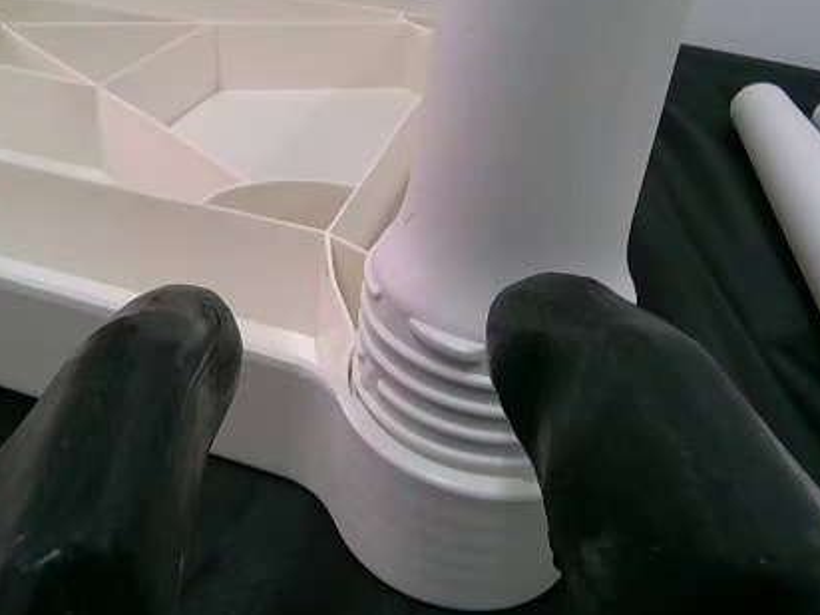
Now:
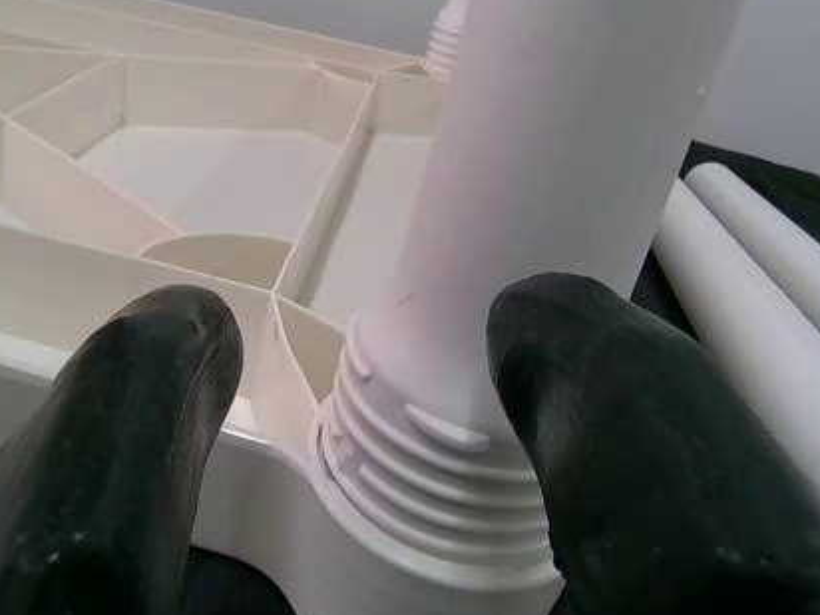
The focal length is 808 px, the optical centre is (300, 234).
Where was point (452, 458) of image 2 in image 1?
[456, 369]
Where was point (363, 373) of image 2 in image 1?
[375, 291]
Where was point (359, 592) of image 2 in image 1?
[384, 502]
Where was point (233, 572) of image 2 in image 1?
[284, 490]
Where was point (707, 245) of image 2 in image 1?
out of view
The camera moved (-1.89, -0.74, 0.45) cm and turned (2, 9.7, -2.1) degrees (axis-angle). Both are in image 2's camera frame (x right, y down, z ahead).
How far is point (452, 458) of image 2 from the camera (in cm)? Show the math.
Match in image 1: (456, 369)
Lens distortion: small
Corrected for the turn = (456, 369) rotated by (-2, -9.7, 2.1) degrees = (312, 399)
Shift in x = 312 - 452 = -140 px
Pixels from centre = 312 - 300 = 12 px
Depth = (focal length * move right - pixels from centre * move ahead) / shift = (808 * (-1.89) - 12 * 0.45) / (-140) = (-1527.12 - 5.4) / (-140) = -1532.52 / (-140) = 10.9 cm
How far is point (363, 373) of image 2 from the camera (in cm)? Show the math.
Match in image 1: (375, 291)
Lens distortion: small
Corrected for the turn = (375, 291) rotated by (-2, -9.7, 2.1) degrees = (235, 320)
Shift in x = 235 - 363 = -128 px
Pixels from centre = 235 - 300 = -65 px
Depth = (focal length * move right - pixels from centre * move ahead) / shift = (808 * (-1.89) - (-65) * 0.45) / (-128) = (-1527.12 - (-29.25)) / (-128) = -1497.87 / (-128) = 11.7 cm
